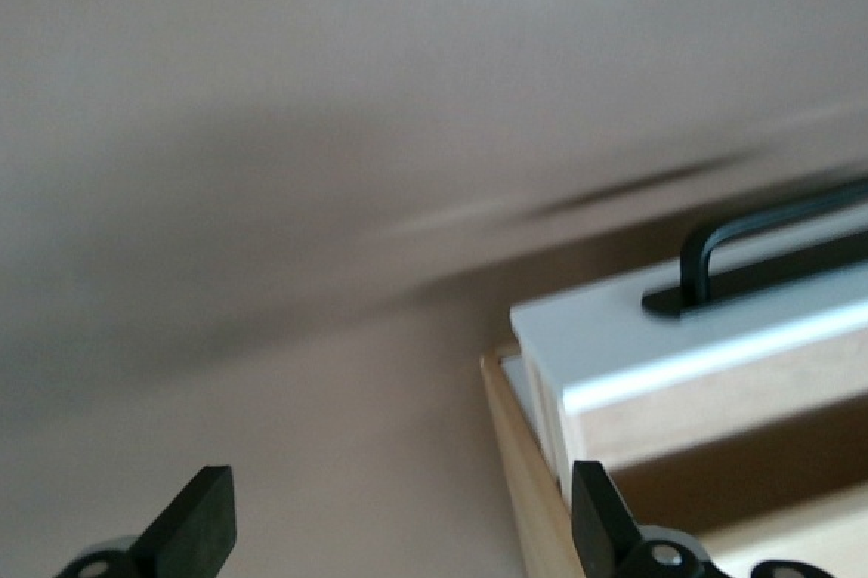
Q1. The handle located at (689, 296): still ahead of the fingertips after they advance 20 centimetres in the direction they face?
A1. no

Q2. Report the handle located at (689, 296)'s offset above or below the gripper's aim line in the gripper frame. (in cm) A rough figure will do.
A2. up 4 centimetres

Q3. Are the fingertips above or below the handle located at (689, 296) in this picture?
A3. below

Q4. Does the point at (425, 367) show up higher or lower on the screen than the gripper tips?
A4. higher

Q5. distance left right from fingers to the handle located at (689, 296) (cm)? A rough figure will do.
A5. right 12 centimetres

